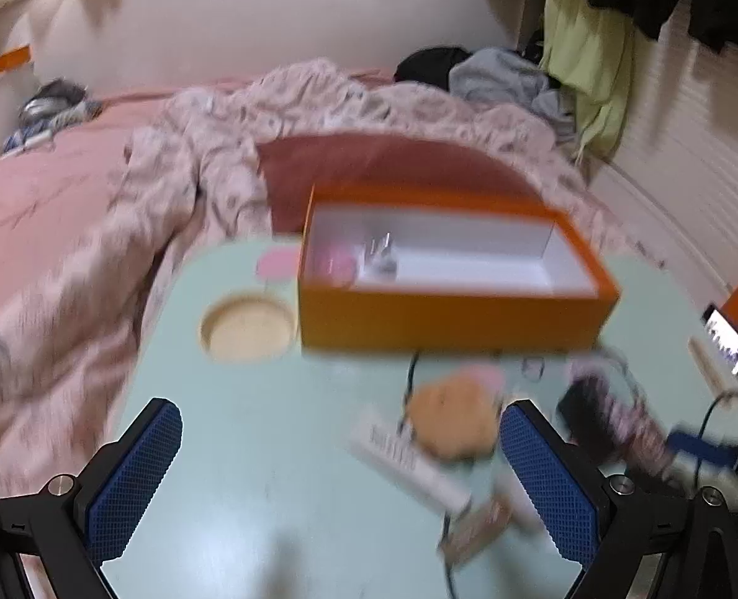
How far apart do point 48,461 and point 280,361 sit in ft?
0.72

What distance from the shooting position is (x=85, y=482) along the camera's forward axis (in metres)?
0.06

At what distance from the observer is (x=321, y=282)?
221mm

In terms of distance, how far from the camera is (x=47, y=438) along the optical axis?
21.8 centimetres

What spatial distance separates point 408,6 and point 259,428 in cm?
134.4

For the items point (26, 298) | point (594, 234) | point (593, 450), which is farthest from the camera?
point (594, 234)

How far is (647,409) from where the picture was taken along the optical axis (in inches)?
9.62

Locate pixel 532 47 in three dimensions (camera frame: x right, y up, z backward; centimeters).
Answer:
(58.4, 86.1, -102.4)

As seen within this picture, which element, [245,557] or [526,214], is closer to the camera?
[245,557]

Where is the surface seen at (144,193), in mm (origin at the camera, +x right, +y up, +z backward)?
(-329, 158, -482)

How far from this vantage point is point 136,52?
3.010 ft

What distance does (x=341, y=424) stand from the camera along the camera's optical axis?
0.23 m

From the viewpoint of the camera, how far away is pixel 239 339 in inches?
10.72

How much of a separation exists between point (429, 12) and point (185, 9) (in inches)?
32.22

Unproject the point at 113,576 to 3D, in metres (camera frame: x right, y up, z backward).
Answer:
(-0.132, -0.151, -0.129)

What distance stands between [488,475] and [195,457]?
0.573 feet

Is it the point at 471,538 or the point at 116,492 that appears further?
the point at 471,538

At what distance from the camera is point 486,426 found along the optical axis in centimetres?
20.2

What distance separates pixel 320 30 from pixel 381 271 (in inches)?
44.25

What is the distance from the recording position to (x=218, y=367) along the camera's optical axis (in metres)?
0.25

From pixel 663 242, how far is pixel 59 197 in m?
1.39

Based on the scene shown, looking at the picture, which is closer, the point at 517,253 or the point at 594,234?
the point at 517,253

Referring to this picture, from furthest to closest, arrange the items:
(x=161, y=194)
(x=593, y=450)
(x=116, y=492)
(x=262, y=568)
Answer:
(x=161, y=194)
(x=593, y=450)
(x=262, y=568)
(x=116, y=492)
